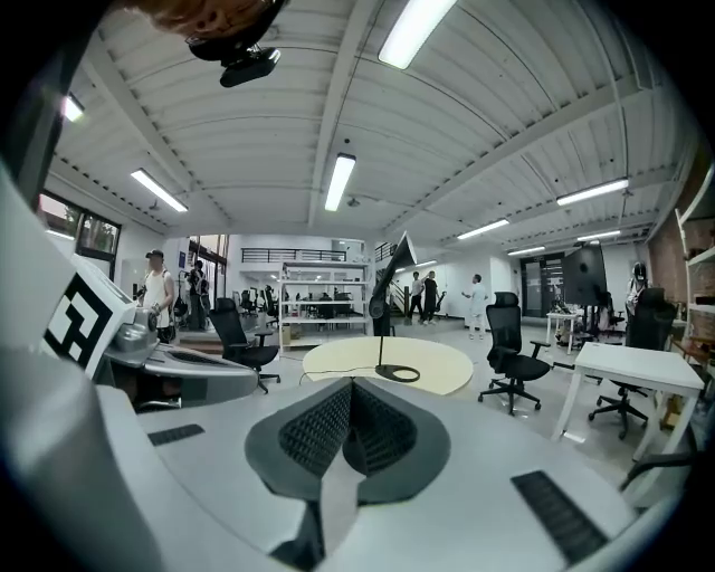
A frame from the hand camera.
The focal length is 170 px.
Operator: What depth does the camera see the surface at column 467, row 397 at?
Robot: Approximately 1.58 m.
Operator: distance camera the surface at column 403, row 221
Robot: Around 3.52 m.
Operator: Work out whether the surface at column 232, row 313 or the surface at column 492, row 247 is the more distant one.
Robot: The surface at column 492, row 247 is farther.
